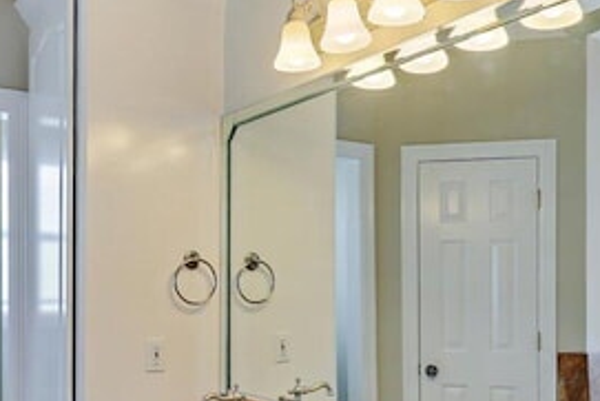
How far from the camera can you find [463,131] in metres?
1.70

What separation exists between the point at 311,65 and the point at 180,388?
1.12m

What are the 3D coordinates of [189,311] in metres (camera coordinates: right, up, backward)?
(-0.37, -0.38, -2.34)

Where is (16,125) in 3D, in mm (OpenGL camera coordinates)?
(-1073, 276, -2704)

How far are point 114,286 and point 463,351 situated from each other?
3.66ft

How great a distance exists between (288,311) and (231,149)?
60cm

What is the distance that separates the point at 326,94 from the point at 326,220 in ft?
1.17

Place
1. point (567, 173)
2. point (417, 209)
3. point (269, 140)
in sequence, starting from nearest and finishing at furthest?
1. point (567, 173)
2. point (417, 209)
3. point (269, 140)

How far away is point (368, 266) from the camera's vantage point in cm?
190

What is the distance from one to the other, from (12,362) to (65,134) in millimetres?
923

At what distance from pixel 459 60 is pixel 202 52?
104cm

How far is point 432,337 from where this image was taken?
171 centimetres

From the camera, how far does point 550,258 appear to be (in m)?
1.48

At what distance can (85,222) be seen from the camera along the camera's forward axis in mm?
2168

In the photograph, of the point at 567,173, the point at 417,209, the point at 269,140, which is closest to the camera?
the point at 567,173

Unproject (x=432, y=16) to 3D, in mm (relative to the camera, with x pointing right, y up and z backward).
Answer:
(306, 418, -1732)

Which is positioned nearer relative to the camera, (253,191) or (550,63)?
(550,63)

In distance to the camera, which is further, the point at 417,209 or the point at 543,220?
the point at 417,209

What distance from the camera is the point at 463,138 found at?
170cm

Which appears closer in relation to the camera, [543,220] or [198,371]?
[543,220]

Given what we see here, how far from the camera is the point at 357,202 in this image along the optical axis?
1966mm

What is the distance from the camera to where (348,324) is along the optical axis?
6.40 feet

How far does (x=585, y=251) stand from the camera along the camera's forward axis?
4.64 ft
